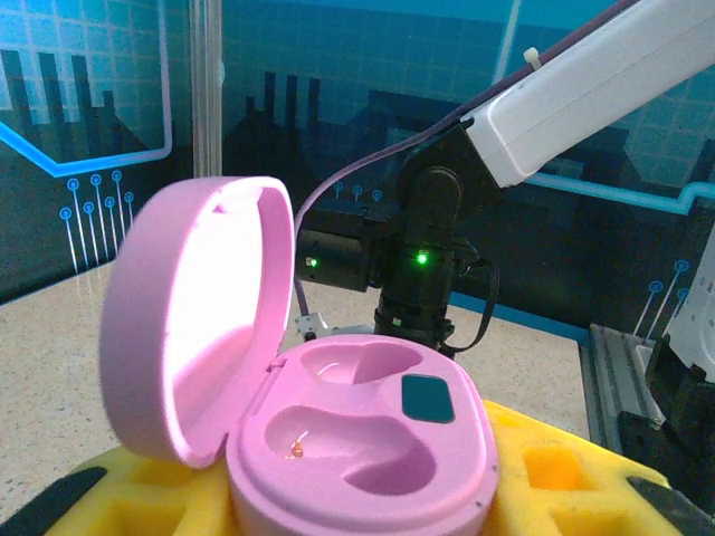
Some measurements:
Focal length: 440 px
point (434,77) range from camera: 64.8 cm
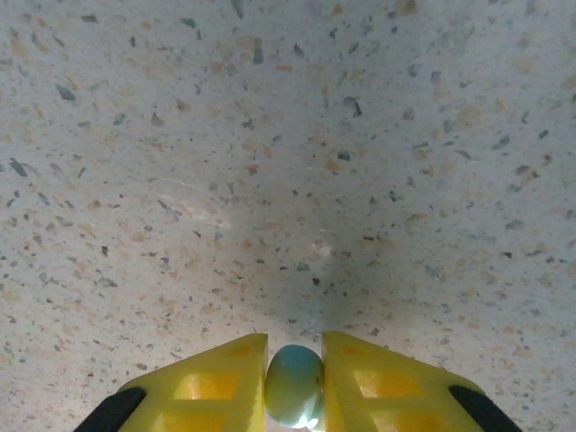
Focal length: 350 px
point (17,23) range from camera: 7.2 cm
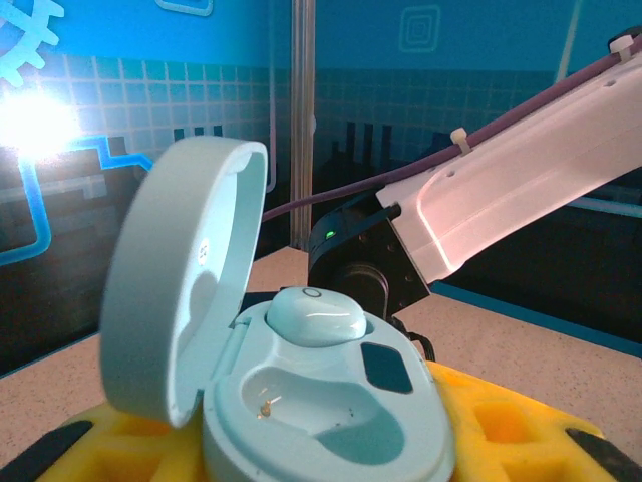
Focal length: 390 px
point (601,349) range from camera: 60.5 cm
